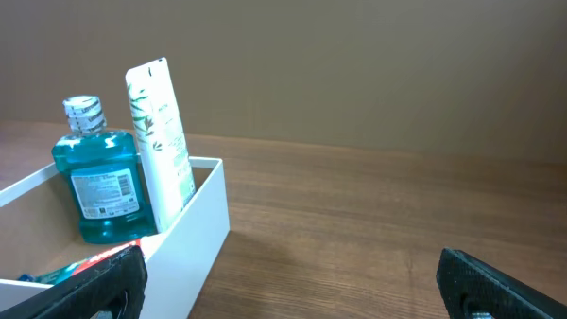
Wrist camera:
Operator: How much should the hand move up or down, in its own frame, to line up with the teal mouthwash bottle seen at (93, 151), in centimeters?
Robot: 6.1 centimeters down
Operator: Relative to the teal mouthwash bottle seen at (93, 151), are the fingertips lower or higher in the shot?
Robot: Lower
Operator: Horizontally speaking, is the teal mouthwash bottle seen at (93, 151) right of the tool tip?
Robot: No
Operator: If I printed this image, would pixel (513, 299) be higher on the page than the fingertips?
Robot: No
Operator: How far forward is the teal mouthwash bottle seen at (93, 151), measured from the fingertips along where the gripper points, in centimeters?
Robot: About 21.1 centimeters
